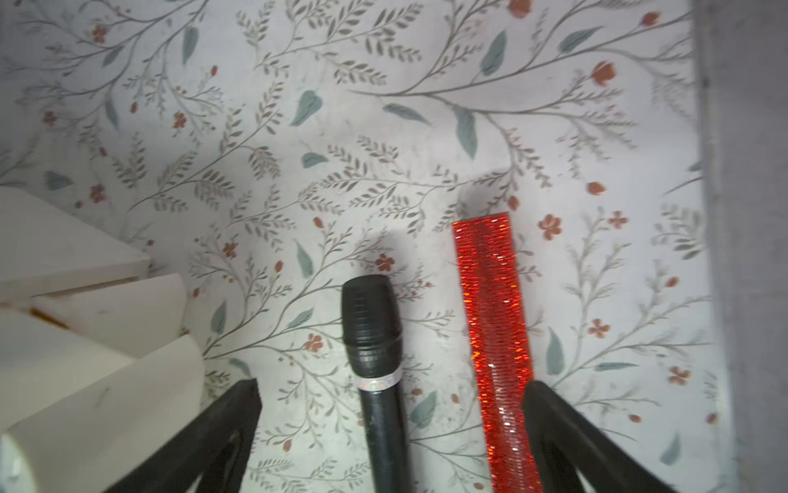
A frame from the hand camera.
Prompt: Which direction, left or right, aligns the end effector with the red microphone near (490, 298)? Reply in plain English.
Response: That's right.

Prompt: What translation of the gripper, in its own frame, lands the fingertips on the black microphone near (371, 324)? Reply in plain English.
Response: The TCP reaches the black microphone near (371, 324) after a tool-frame translation of 1.5 centimeters left, 4.3 centimeters down and 8.2 centimeters forward.

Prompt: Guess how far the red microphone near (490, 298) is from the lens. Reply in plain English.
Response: 18.7 centimeters or so.

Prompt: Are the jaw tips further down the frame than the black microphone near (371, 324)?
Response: Yes.

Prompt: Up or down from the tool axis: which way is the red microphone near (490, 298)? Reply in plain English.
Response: For pointing at the red microphone near (490, 298), the required vertical shift in the gripper's own frame is down.

